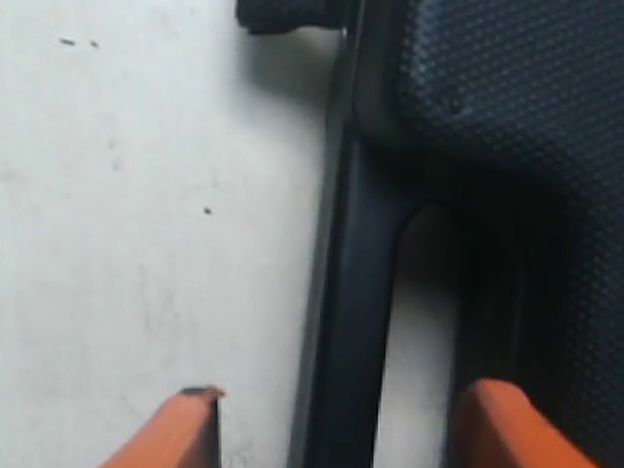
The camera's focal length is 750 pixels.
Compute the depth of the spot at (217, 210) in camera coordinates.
16 cm, roughly.

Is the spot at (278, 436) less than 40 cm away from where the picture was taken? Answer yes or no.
yes

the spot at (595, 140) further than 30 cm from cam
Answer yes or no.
no

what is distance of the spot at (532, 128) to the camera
Somewhere near 13 cm.

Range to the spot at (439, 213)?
Estimated at 17 cm.

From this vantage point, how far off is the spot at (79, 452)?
Its depth is about 16 cm.

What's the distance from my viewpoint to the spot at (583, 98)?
Approximately 14 cm.

